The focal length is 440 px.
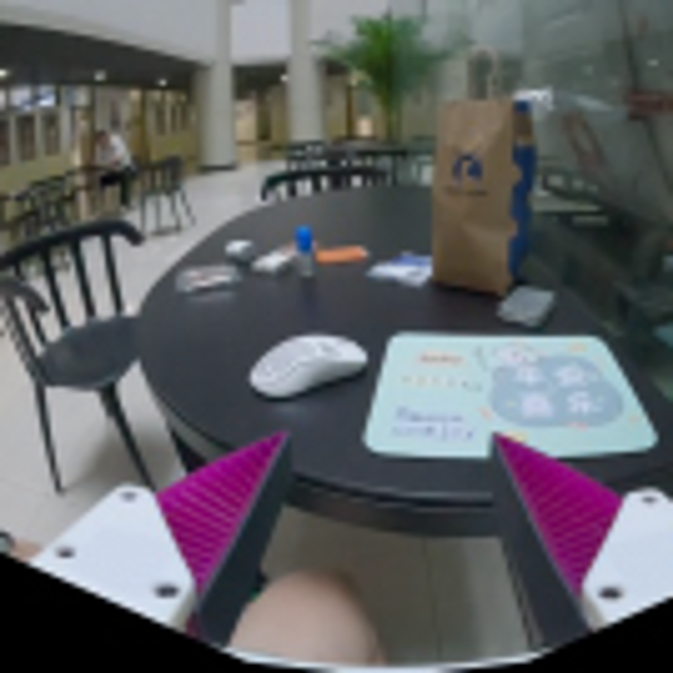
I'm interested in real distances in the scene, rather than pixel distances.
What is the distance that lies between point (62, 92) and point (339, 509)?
268.55 inches

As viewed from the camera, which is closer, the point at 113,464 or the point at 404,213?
the point at 404,213

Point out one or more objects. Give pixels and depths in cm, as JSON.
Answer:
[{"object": "black chair", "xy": [87, 354], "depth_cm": 115.5}, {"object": "white mouse", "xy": [308, 359], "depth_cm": 44.6}, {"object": "brown paper bag", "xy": [484, 198], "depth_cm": 57.0}, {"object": "dark round table", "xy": [238, 298], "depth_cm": 68.2}]

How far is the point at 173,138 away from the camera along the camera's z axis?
23.859 feet

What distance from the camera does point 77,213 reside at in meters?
5.25

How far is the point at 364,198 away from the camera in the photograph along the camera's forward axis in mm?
1406

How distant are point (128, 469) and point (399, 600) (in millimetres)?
1010

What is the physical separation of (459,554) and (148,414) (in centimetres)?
126.9

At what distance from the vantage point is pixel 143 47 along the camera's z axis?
473.3cm

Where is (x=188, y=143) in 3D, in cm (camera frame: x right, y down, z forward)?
(-300.7, -365.7, 768.1)

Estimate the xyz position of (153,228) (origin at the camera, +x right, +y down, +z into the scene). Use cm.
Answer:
(-218.5, -119.4, 474.7)

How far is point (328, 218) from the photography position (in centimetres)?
117.0

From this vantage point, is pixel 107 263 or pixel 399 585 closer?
pixel 399 585

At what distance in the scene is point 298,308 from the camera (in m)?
0.64

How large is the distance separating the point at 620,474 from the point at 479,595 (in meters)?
0.86

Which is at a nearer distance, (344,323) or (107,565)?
(107,565)

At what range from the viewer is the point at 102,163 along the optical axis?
16.855ft

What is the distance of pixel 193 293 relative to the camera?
70.9cm
